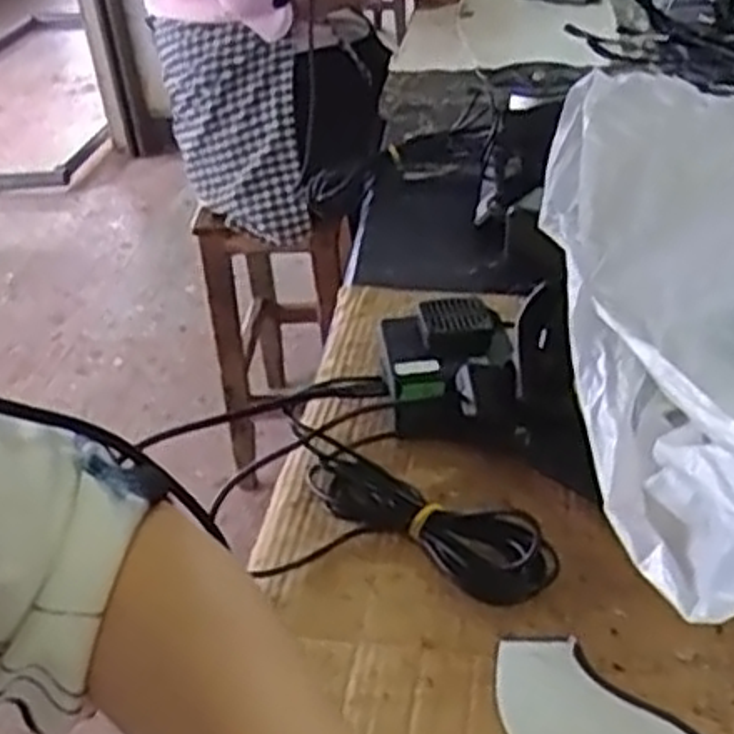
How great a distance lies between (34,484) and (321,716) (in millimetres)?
122

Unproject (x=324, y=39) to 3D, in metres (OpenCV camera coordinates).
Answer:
(-0.057, -0.443, 1.360)

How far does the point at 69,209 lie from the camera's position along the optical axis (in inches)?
103.04

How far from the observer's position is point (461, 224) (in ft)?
2.745

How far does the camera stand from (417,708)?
1.428ft

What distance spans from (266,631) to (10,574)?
8.4cm

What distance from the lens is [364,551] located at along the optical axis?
0.518 m

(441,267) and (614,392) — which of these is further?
(441,267)

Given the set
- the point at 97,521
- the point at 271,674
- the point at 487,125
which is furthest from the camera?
the point at 487,125

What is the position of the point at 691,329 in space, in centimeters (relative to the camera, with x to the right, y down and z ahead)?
(13.7, -1.6, 41.7)

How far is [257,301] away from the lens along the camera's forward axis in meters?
1.751

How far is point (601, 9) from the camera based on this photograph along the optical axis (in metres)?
1.276

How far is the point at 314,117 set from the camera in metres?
1.307

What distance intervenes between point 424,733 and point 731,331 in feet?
0.708

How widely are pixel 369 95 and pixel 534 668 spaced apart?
41.80 inches

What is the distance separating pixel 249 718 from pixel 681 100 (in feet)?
1.175

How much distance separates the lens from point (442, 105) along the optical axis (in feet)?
3.362

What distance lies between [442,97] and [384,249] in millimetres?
281

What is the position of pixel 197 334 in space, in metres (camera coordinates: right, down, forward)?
(-0.365, -0.070, 2.152)

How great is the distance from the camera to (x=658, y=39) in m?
1.118

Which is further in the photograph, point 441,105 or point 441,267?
point 441,105

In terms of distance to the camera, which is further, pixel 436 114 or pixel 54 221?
pixel 54 221

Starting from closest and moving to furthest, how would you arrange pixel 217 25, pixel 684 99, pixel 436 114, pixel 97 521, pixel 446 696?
pixel 97 521 < pixel 446 696 < pixel 684 99 < pixel 436 114 < pixel 217 25
